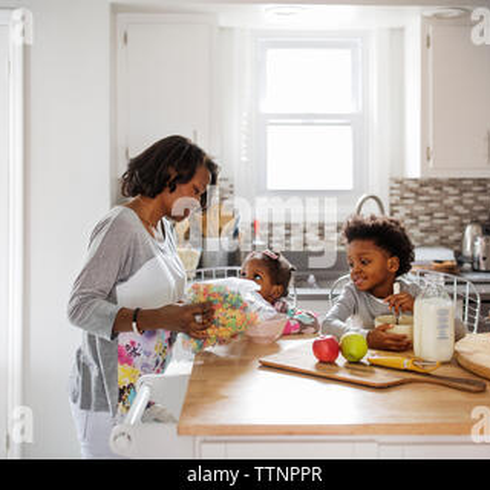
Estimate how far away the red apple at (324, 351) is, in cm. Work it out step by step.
Endpoints: (312, 349), (339, 349)
True span ≈ 6.6 cm
Span in pixels = 339 - 312 = 27 px
Focal length ≈ 620 px
Distance from the camera = focal length · true span / span in pixels = 620 · 6.6 / 27 = 151.6 cm
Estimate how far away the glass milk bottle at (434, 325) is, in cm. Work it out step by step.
Endpoints: (433, 277), (431, 363)
True span ≈ 20.6 cm
Span in pixels = √((433 - 431)² + (363 - 277)²) = 86 px
Distance from the camera = focal length · true span / span in pixels = 620 · 20.6 / 86 = 148.5 cm
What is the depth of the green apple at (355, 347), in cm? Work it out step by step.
Endpoints: (353, 332), (353, 363)
True span ≈ 7.2 cm
Span in pixels = 363 - 332 = 31 px
Distance from the camera = focal length · true span / span in pixels = 620 · 7.2 / 31 = 144.0 cm
